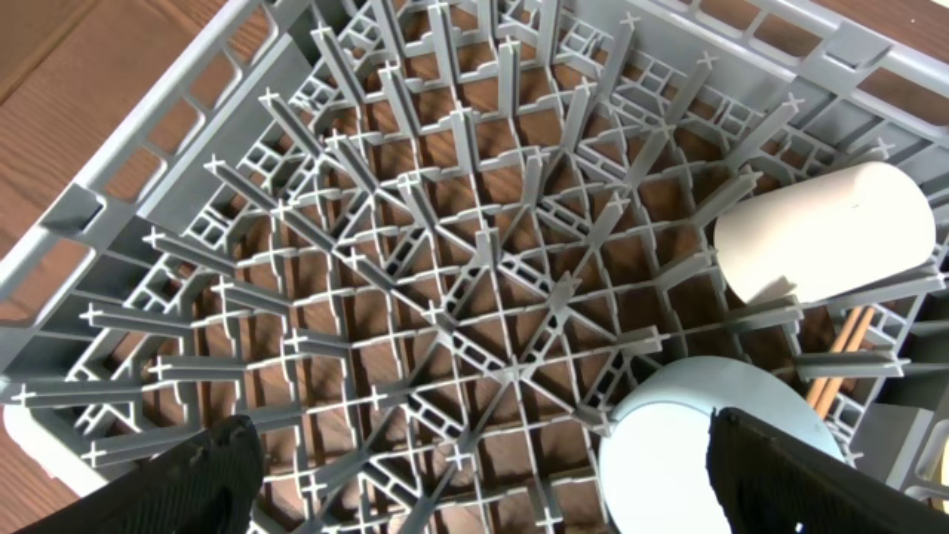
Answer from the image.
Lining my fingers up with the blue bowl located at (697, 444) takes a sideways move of 1.7 in right.
